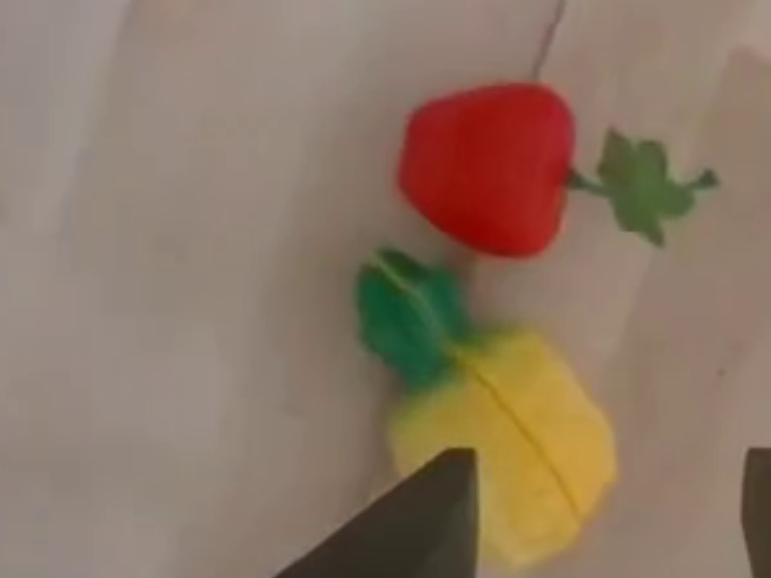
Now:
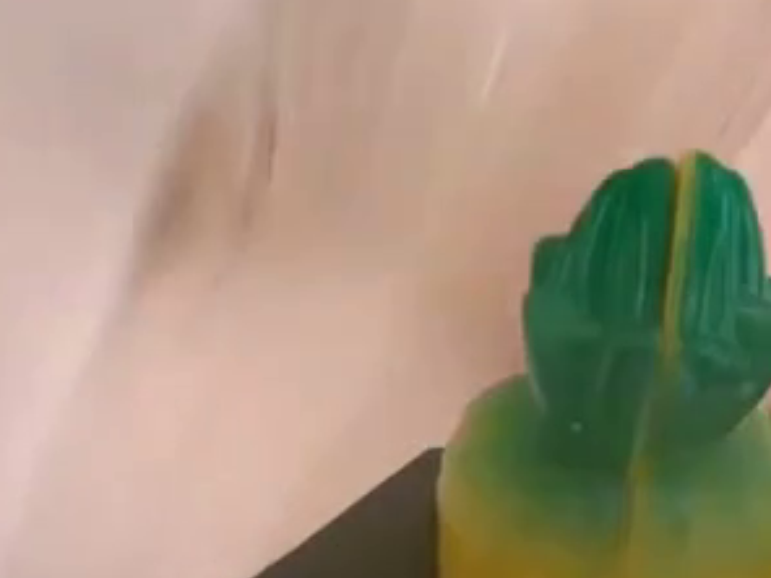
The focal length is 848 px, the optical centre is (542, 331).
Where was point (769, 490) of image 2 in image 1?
moved
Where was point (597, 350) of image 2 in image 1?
moved
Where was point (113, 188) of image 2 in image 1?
out of view
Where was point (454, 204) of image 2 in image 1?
out of view
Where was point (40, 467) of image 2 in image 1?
[73, 191]
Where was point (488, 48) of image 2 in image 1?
out of view
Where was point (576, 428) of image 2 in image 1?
moved
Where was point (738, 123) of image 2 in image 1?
out of view
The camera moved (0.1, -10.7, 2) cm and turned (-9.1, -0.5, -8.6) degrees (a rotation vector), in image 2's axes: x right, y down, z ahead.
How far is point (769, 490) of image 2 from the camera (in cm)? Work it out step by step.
In image 1: it moved, so can't triangulate
Estimated depth ≈ 8.2 cm
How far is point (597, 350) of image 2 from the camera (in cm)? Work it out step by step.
In image 1: it moved, so can't triangulate
Estimated depth ≈ 7.5 cm
